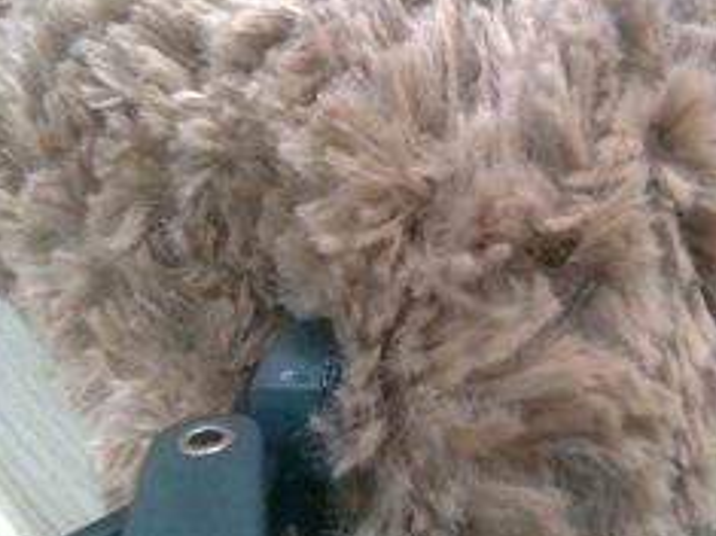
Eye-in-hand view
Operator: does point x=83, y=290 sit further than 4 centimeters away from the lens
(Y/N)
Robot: Y
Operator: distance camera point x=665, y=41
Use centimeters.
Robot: 7.2 centimeters
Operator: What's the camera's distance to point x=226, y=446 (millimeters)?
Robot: 68 millimeters
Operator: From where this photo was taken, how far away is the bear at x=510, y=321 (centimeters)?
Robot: 6.8 centimeters
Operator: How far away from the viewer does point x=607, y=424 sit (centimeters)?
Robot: 6.3 centimeters
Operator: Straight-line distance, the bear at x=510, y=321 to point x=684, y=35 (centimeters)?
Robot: 3.9 centimeters
